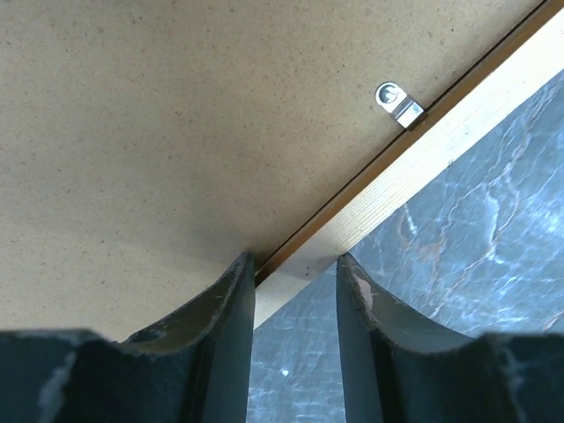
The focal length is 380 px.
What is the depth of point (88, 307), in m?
0.166
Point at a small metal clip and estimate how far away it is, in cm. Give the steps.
Pixel: (395, 100)
Opposite edges: (379, 85), (416, 120)
Size in the image = √((416 - 379)² + (120 - 85)²) = 51 px
Real size ≈ 1.7 cm
Distance from the camera = focal length × real size / size in the image = 380 × 1.7 / 51 = 12.7 cm
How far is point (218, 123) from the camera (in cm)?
12.2
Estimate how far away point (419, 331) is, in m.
0.074
